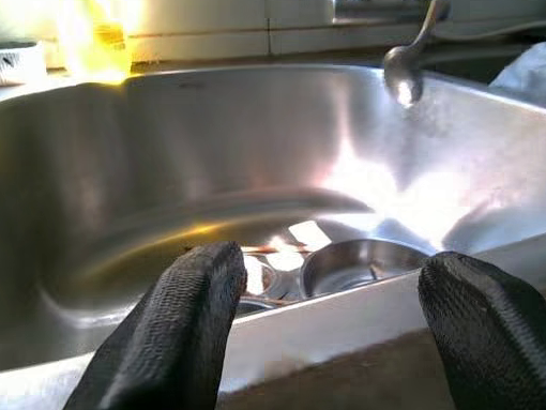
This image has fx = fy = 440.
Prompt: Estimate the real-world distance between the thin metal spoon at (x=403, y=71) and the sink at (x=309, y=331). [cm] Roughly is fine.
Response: 45 cm

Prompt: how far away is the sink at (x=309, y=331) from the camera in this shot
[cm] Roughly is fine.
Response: 12 cm

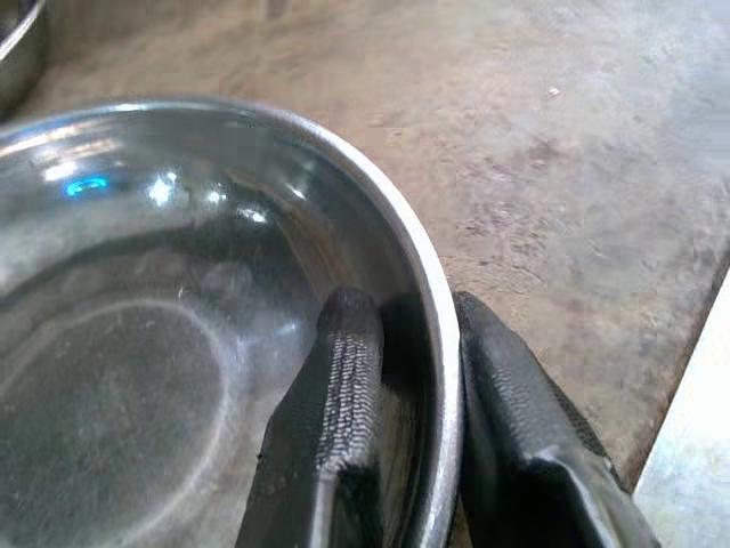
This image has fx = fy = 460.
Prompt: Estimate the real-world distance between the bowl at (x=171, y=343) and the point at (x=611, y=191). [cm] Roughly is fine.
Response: 13 cm

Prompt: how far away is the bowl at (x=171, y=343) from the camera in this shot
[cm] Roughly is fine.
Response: 13 cm

